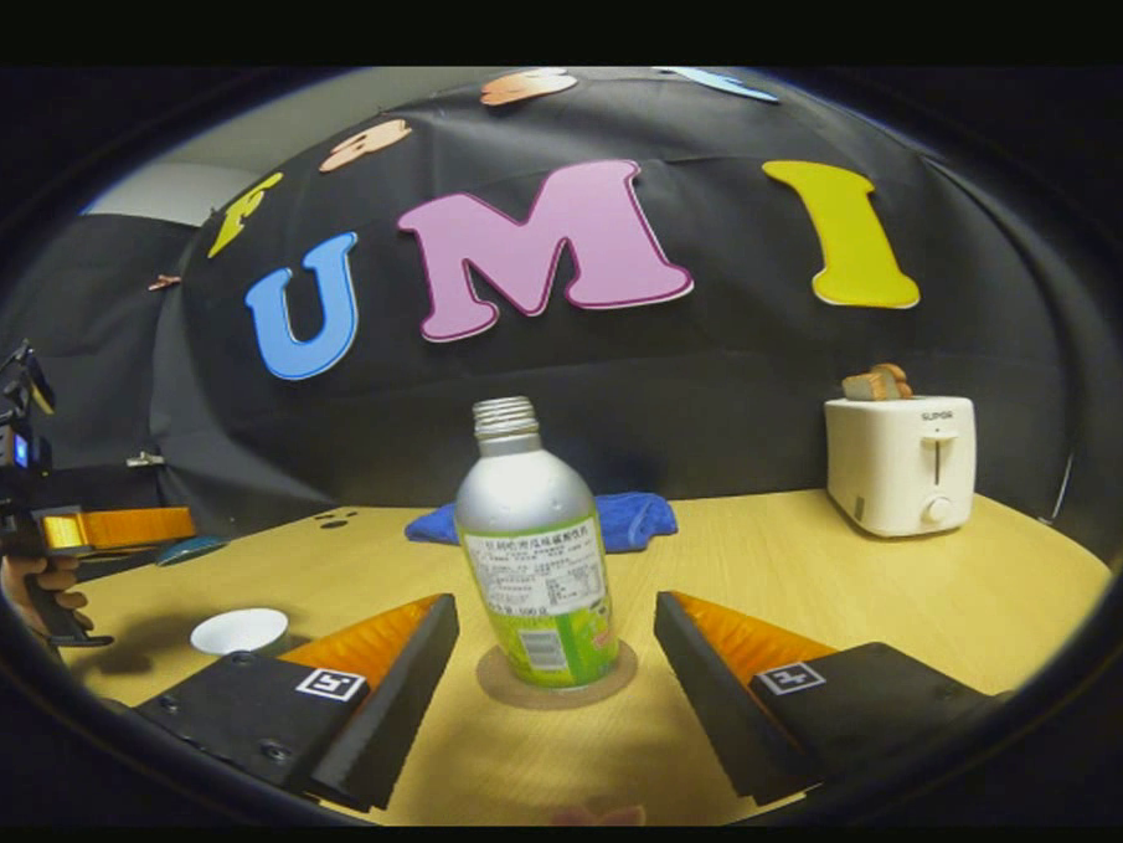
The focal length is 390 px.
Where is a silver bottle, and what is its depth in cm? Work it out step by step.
Position in the image: (539, 558)
Opposite edges: (466, 556), (600, 530)
Size in the image = √((600 − 466)² + (556 − 530)²) = 136 px
Actual size ≈ 6.8 cm
Distance from the camera = focal length × actual size ÷ size in the image = 390 × 6.8 ÷ 136 = 19.5 cm
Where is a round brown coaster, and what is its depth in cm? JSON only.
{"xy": [612, 680], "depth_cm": 20.9}
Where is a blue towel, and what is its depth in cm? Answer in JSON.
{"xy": [629, 514], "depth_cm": 45.4}
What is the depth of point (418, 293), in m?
0.479
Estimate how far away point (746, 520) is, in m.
0.410
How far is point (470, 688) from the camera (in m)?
0.218
